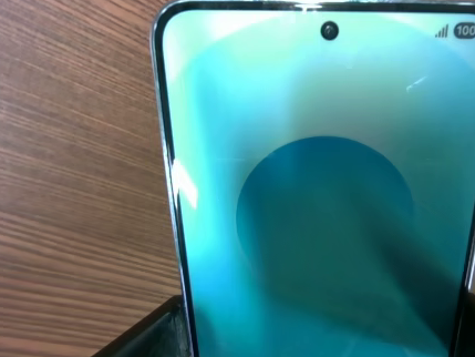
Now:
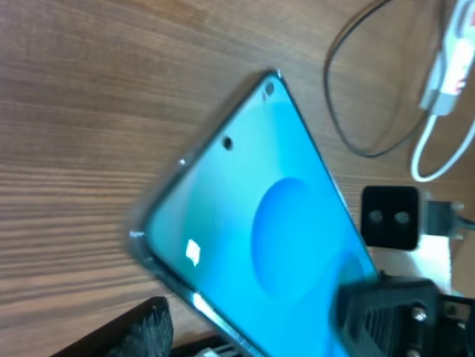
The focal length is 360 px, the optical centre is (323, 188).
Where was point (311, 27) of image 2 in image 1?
hidden
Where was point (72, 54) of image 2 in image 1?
hidden
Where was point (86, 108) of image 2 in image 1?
hidden
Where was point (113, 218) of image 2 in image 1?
hidden
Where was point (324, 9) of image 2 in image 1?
hidden
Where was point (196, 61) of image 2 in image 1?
hidden
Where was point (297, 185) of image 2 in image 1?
moved
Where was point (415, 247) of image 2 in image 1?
out of view
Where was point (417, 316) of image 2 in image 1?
out of view
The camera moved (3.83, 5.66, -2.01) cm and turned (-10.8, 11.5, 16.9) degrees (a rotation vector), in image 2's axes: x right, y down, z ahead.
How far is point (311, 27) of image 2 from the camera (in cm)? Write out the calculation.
In image 1: hidden, so can't triangulate
Depth ≈ 33.7 cm
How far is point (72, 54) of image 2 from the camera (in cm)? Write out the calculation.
In image 1: hidden, so can't triangulate
Depth ≈ 23.2 cm
